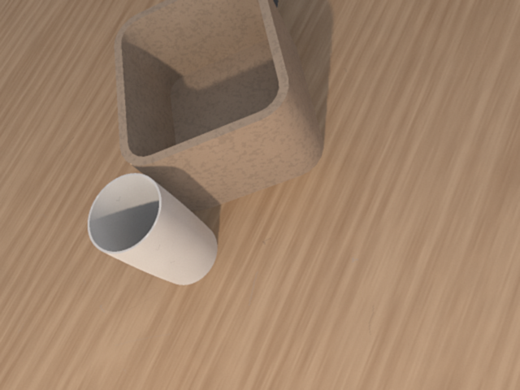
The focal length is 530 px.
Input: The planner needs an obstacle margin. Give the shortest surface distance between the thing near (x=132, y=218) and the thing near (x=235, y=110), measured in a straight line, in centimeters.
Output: 0.7 cm
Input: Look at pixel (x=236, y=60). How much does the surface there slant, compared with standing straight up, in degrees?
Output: 90 degrees
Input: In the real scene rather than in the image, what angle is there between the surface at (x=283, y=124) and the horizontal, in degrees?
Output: 90 degrees
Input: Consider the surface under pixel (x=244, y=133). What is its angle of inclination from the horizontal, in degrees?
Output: 90 degrees
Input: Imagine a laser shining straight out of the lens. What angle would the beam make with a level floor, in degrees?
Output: 57 degrees
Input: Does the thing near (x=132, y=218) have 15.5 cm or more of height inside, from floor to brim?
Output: No
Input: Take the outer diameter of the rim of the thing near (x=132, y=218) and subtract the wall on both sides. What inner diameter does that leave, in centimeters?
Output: 4.6 cm
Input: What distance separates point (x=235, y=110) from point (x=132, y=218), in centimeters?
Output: 11.2 cm
